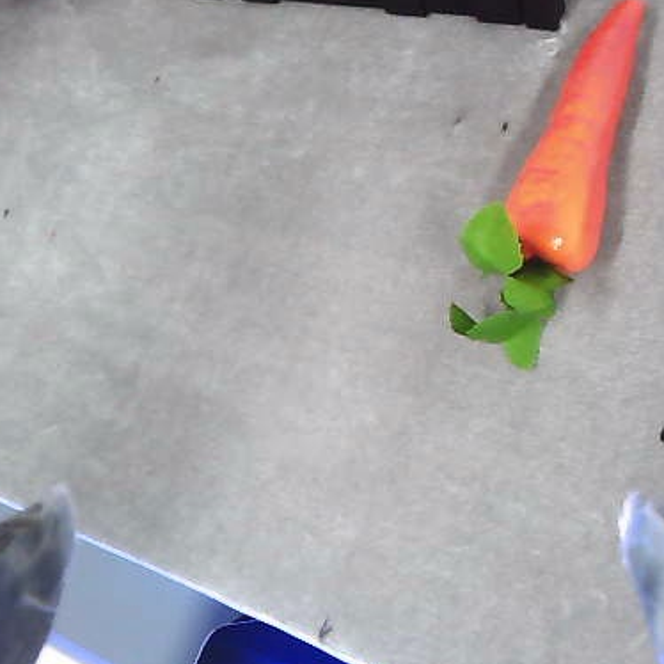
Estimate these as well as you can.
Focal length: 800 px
Work out how the tool tip must move in its own frame to touch the carrot near (556, 203).
Right: 8.3 centimeters / up: 1.4 centimeters / forward: 21.5 centimeters.
